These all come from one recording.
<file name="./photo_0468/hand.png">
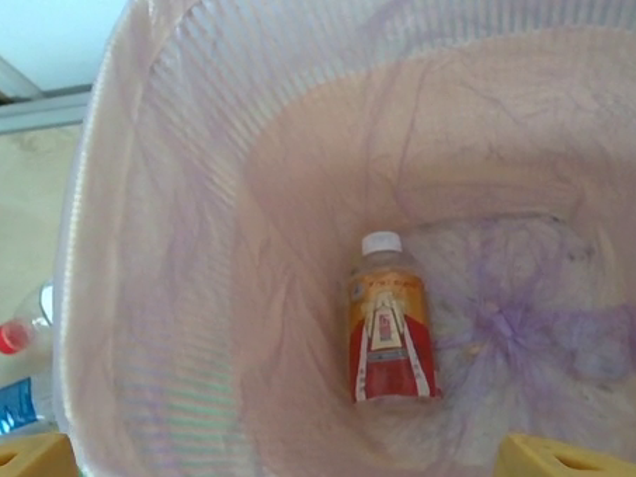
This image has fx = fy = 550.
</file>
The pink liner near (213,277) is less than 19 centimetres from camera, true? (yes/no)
no
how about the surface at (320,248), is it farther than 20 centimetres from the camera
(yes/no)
yes
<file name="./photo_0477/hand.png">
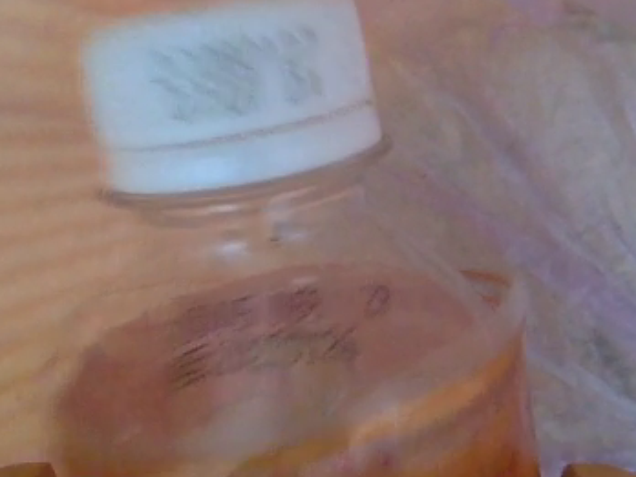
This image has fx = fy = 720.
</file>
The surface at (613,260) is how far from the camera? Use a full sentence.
The distance between the lens and the surface at (613,260) is 14.3 centimetres.
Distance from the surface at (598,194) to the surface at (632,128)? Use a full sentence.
The real-world distance between the surface at (632,128) and the surface at (598,194) is approximately 1.4 centimetres.
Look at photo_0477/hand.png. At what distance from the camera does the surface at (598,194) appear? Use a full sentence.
Relative to the camera, the surface at (598,194) sits at a depth of 14.2 centimetres.
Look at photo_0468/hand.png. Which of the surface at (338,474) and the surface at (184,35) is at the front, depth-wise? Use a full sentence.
Comparing the surface at (338,474) and the surface at (184,35), the smaller distance from the camera belongs to the surface at (184,35).
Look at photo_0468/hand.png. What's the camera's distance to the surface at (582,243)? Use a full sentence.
The surface at (582,243) lies at roughly 41.8 centimetres from the camera.
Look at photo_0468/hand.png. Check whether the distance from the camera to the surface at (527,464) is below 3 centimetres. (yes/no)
no
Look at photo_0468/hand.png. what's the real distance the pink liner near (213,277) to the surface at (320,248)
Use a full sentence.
The vector from the pink liner near (213,277) to the surface at (320,248) has a length of 14.6 centimetres.
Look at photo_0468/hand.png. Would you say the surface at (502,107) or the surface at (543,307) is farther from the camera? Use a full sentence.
From the camera's viewpoint, the farther of the surface at (502,107) and the surface at (543,307) is the surface at (543,307).
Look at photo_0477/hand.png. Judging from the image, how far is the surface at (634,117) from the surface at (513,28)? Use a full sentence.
A straight line from the surface at (634,117) to the surface at (513,28) would be 2.9 centimetres long.
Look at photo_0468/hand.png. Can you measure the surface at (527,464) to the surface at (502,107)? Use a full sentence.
The surface at (502,107) lies at a distance from the surface at (527,464) of about 27.8 centimetres.
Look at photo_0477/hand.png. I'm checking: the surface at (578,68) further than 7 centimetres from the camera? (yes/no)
yes
